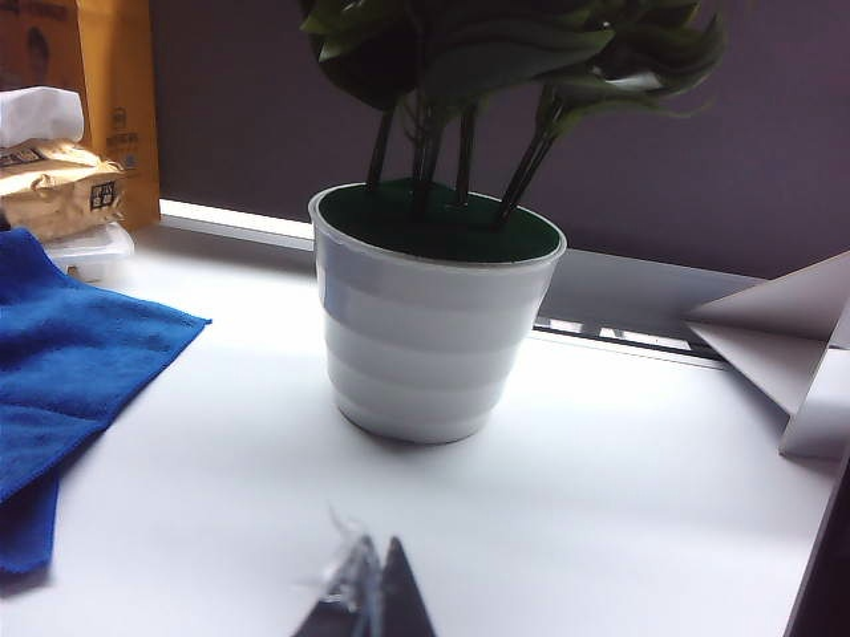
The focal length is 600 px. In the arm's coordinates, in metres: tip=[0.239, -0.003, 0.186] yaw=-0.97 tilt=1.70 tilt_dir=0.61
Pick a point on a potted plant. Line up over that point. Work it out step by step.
Potted plant: at (433, 317)
Spot straight below the gripper: below the picture
Gap right in the picture: about 0.012 m
Gap up in the picture: about 0.234 m
Picture right, in the arm's axes = (cos(yaw), sin(yaw)) = (cos(-0.97), sin(-0.97)) = (0.565, -0.825)
Picture up, in the arm's axes = (-sin(yaw), cos(yaw)) = (0.825, 0.565)
Move = gap right * picture right + gap up * picture up = 0.012 * (0.565, -0.825) + 0.234 * (0.825, 0.565) = (0.200, 0.122) m
New position = tip + move = (0.239, -0.003) + (0.200, 0.122) = (0.439, 0.119) m
Length of the move = sqrt(0.200^2 + 0.122^2) = 0.234 m
Lined up to begin with (within 0.02 m)? 0.234 >= 0.02, so no
